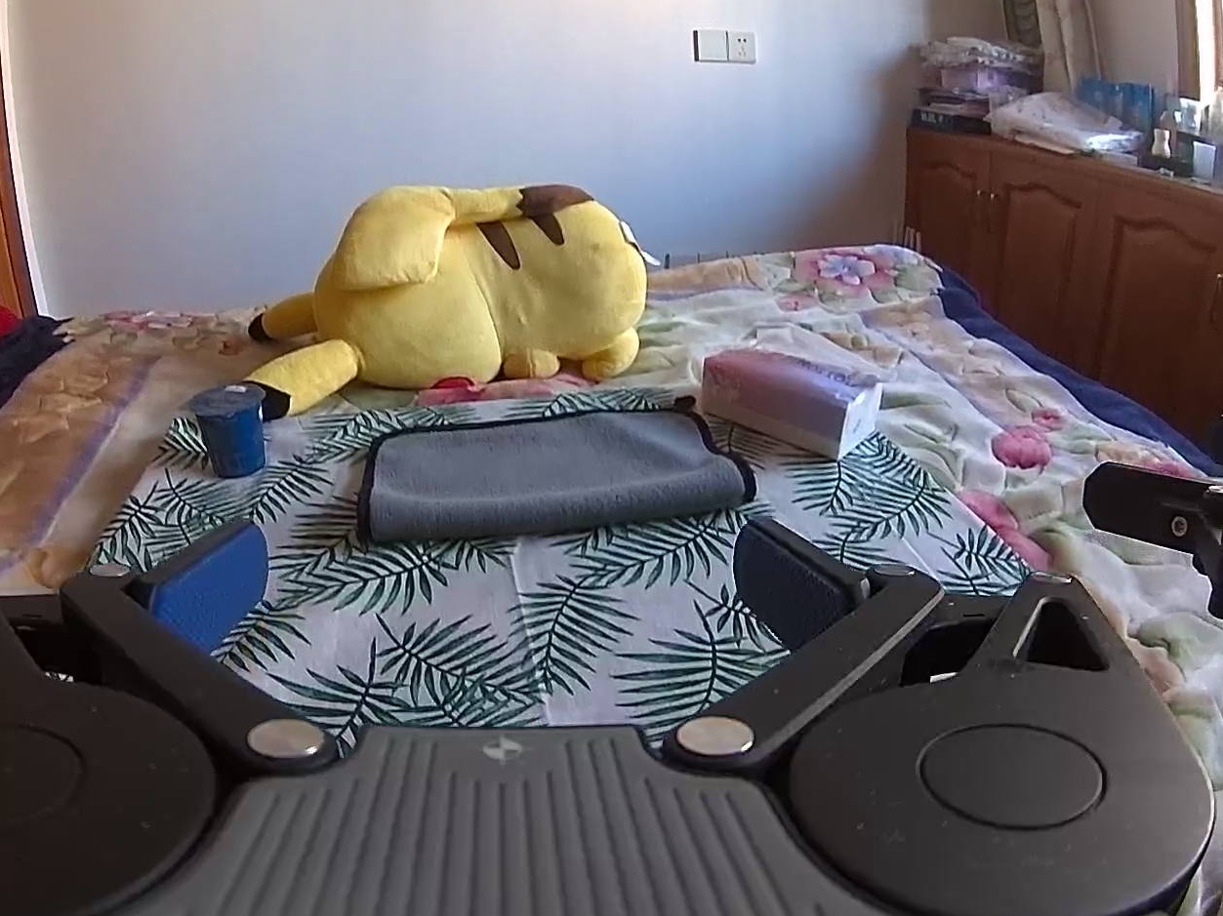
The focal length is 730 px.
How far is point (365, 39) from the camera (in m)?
1.597
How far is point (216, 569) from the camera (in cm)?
11.5
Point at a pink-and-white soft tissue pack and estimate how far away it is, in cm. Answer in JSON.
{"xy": [810, 405], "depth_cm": 57.6}
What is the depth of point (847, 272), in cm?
106.6
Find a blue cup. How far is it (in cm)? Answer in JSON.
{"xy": [230, 422], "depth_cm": 56.4}
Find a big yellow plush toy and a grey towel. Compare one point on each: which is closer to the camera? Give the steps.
Big yellow plush toy: pixel (441, 282), depth ≈ 76.8 cm
Grey towel: pixel (550, 475), depth ≈ 55.4 cm
Depths: 55.4 < 76.8
Closer: grey towel
